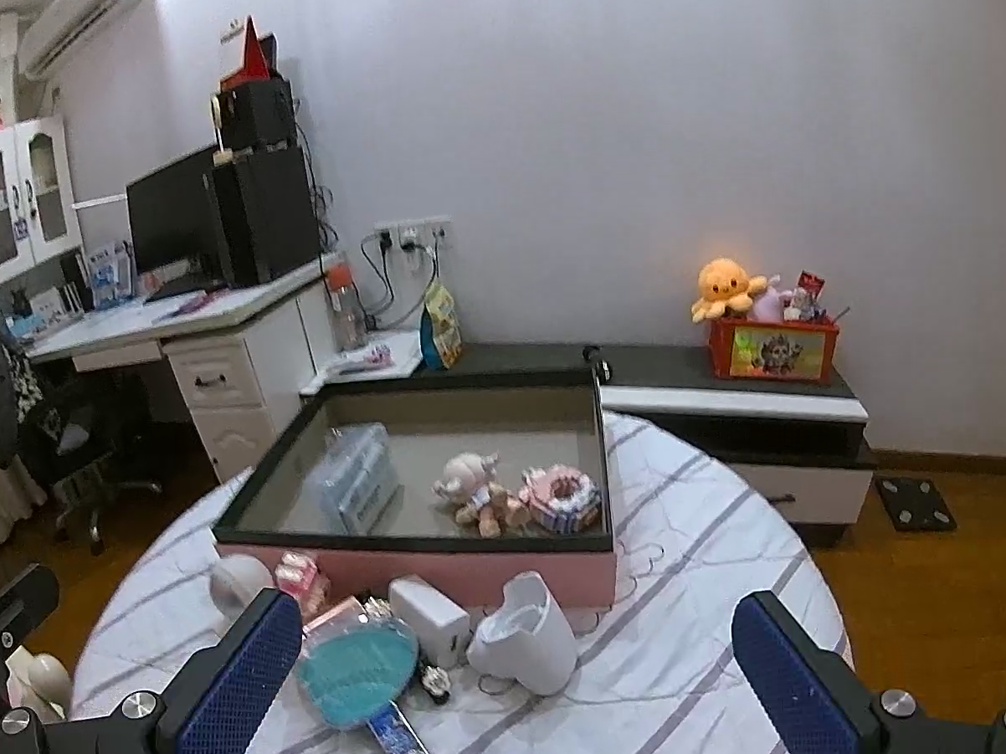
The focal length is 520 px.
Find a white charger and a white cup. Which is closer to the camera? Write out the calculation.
White charger: at (429, 618), depth ≈ 28.2 cm
White cup: at (528, 634), depth ≈ 25.2 cm
Depths: 25.2 < 28.2
Closer: white cup
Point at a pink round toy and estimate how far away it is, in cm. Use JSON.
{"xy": [563, 496], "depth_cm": 39.0}
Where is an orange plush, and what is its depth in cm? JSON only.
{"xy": [729, 287], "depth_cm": 116.2}
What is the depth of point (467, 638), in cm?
29.5
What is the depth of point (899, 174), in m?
1.001
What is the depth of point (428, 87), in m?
1.168
